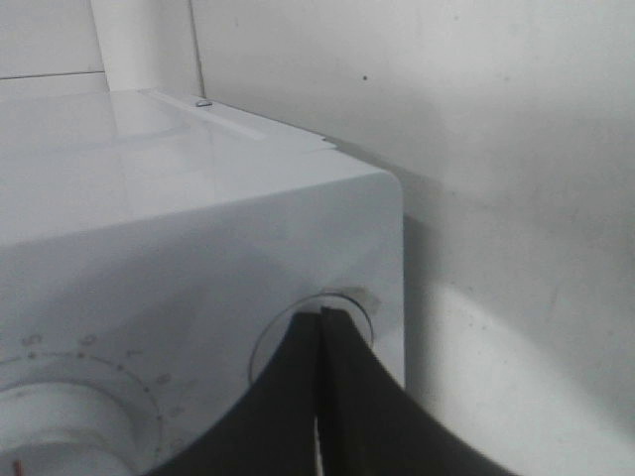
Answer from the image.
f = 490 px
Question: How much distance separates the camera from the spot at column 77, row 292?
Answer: ~0.096 m

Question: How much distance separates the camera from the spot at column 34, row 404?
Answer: ~0.091 m

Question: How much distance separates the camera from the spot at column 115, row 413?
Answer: ~0.100 m

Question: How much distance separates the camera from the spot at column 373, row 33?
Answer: ~0.155 m

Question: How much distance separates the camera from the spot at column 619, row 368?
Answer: ~0.101 m

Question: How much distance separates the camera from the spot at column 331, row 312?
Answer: ~0.115 m

